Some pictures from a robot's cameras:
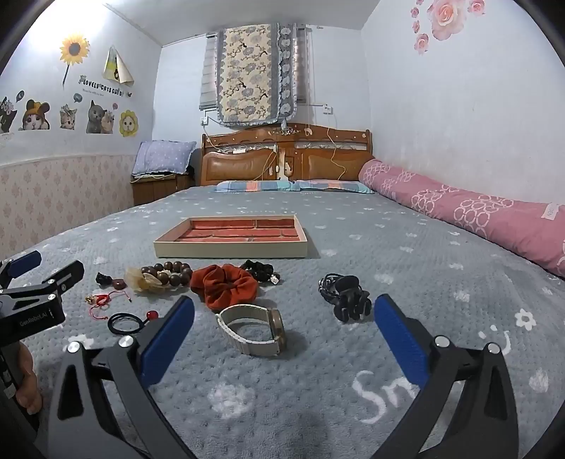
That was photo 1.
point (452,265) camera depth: 13.6 inches
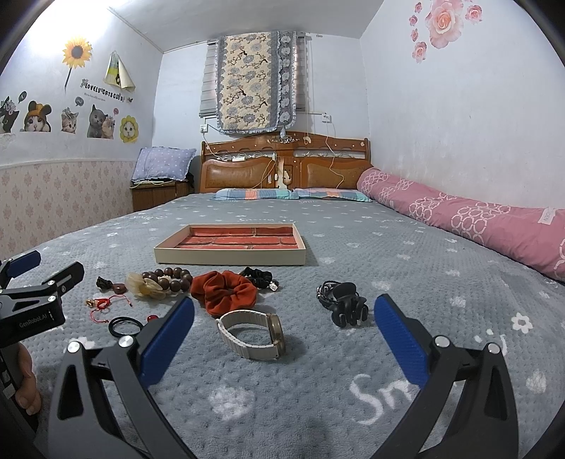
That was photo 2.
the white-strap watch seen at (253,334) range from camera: 9.1 inches
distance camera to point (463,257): 16.7 inches
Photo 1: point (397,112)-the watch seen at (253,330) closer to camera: The watch seen at (253,330)
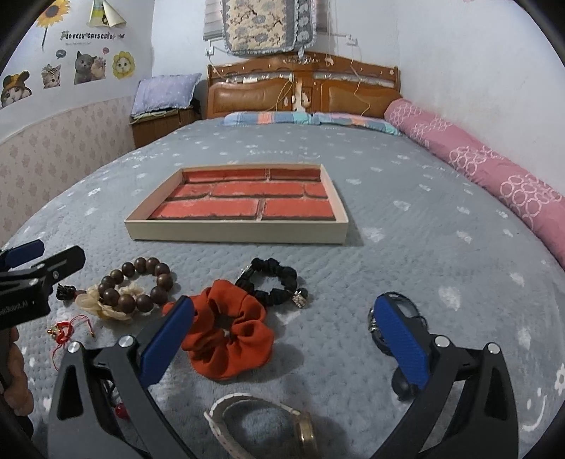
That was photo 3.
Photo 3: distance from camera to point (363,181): 19.0 inches
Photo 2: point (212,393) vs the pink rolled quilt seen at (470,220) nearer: Point (212,393)
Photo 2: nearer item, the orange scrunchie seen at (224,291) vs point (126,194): The orange scrunchie seen at (224,291)
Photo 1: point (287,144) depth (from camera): 82.0 inches
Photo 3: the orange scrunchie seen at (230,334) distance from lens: 6.1 inches
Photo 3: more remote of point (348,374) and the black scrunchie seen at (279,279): The black scrunchie seen at (279,279)
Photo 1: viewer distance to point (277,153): 80.7 inches
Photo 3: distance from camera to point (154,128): 61.2 inches
